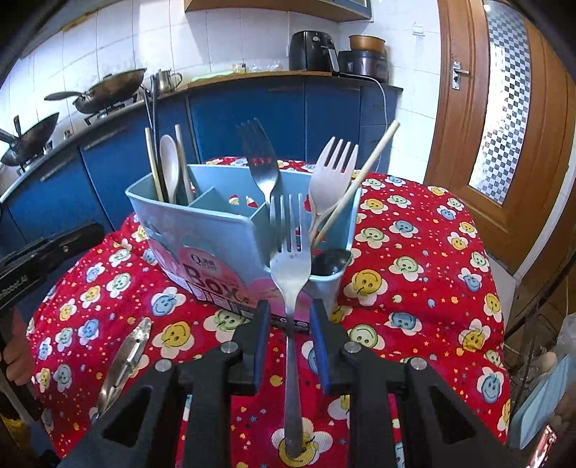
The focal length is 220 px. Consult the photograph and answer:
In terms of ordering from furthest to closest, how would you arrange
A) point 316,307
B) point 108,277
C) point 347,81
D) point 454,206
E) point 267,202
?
point 347,81
point 454,206
point 108,277
point 267,202
point 316,307

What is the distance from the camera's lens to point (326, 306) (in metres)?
0.152

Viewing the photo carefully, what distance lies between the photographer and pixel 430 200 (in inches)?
12.50

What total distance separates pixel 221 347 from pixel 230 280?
0.079 metres

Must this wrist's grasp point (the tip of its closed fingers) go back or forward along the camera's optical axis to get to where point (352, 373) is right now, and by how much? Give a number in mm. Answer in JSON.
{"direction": "back", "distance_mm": 62}

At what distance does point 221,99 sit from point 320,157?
0.670 metres

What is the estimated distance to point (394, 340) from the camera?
0.171 metres

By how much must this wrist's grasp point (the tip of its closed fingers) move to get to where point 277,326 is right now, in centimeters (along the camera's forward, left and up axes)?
(5.1, 1.1, -2.8)

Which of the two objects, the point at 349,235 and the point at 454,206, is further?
the point at 454,206

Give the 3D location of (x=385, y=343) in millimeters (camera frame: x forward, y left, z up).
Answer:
(171, -86, -83)

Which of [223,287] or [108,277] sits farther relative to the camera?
[108,277]

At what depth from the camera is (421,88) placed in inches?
34.83

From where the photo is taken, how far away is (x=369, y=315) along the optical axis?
0.651ft

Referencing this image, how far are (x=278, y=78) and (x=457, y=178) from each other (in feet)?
3.700

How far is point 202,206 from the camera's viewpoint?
0.587 feet

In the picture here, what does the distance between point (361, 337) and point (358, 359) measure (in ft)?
0.407

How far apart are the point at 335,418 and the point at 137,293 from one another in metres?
0.233

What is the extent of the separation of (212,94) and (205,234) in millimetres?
687

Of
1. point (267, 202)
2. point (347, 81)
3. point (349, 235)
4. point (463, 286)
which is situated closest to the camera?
point (349, 235)

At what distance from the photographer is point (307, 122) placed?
0.841 m

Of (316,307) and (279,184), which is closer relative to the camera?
(316,307)

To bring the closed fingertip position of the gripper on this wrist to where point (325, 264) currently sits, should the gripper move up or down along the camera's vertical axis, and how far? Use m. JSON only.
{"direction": "up", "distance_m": 0.028}

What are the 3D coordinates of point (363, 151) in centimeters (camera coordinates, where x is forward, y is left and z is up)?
(116.1, -44.3, 58.5)

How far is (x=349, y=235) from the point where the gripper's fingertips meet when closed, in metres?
0.062

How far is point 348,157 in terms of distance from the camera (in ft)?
0.455

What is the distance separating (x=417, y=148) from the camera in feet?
3.770

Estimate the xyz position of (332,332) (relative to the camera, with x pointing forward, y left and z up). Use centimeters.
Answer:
(9.1, -1.9, -3.6)
